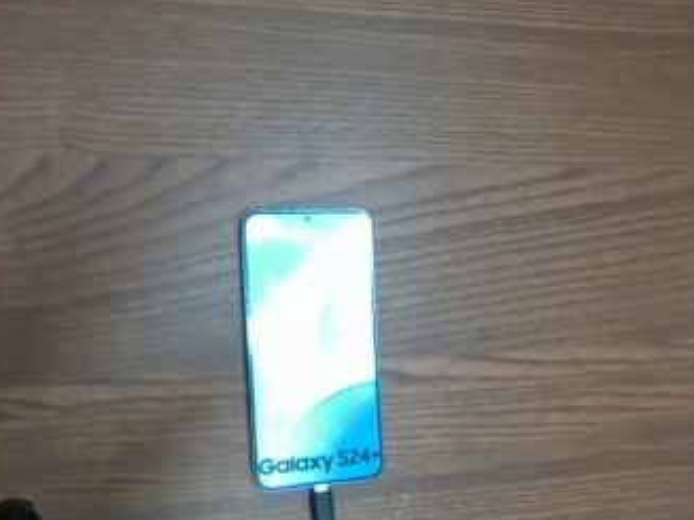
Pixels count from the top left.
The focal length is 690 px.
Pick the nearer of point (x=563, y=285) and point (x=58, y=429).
point (x=58, y=429)
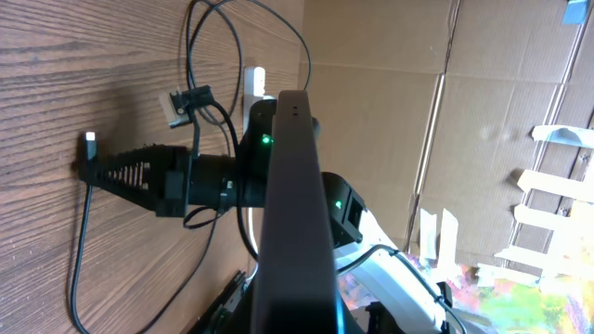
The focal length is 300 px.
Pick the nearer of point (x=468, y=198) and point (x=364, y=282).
point (x=364, y=282)
